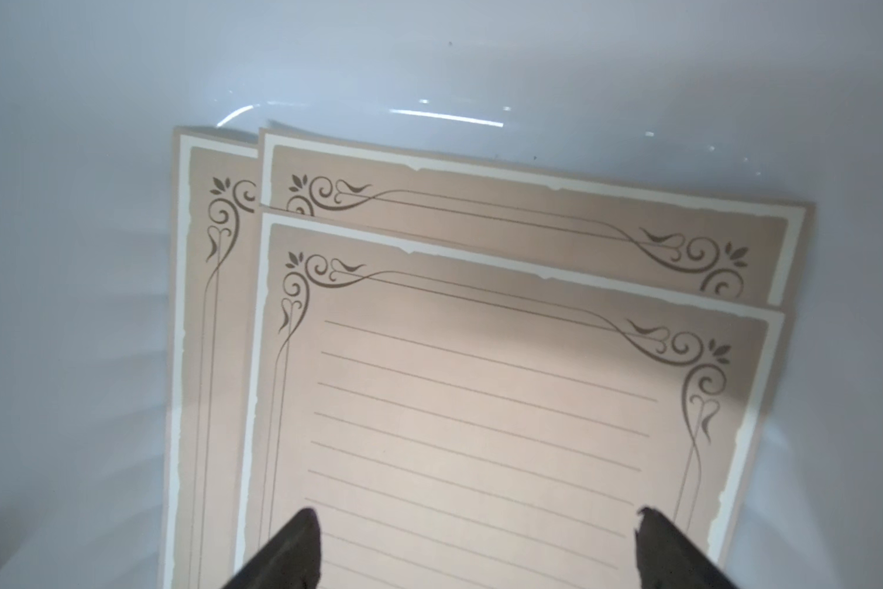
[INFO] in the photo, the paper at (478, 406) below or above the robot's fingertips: above
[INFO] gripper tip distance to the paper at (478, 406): 55 millimeters
